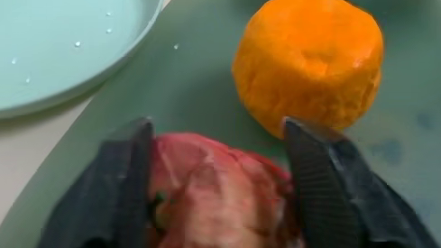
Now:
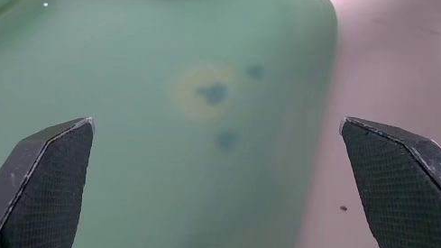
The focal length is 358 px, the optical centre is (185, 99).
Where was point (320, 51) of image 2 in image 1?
out of view
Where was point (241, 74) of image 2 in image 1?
[408, 124]
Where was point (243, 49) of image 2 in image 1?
[401, 91]
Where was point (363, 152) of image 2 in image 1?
on the gripper
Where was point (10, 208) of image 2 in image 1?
on the gripper
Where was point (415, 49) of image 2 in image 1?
out of view
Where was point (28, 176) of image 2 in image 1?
on the gripper
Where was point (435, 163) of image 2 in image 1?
on the gripper
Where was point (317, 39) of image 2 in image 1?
out of view
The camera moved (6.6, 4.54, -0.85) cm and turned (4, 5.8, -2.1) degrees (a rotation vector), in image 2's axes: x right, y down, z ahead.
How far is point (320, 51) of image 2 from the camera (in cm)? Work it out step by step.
Match in image 1: out of view, so can't triangulate
Depth: about 22.4 cm
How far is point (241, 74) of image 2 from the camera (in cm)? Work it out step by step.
Match in image 1: (408, 124)
Lens distortion: small
Corrected for the turn = (408, 124) rotated by (-4, -5.8, 2.1) degrees = (361, 154)
Parallax in x = 361 - 241 = 120 px
Pixels from centre = 361 - 185 = 176 px
Depth = (focal length * move right - pixels from centre * move ahead) / parallax = (358 * 6.6 - 176 * (-0.85)) / 120 = (2362.8 - (-149.6)) / 120 = 2512.4 / 120 = 20.9 cm
